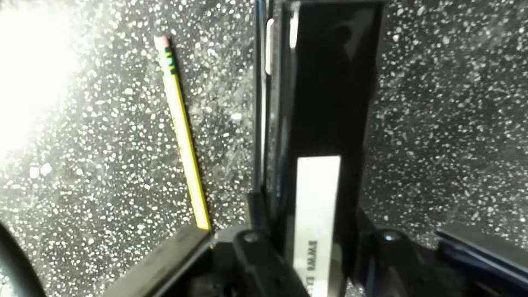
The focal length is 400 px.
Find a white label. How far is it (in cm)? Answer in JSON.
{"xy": [317, 168], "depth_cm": 12.2}
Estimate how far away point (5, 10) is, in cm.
19.3
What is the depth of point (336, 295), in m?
0.146
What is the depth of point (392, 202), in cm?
24.2
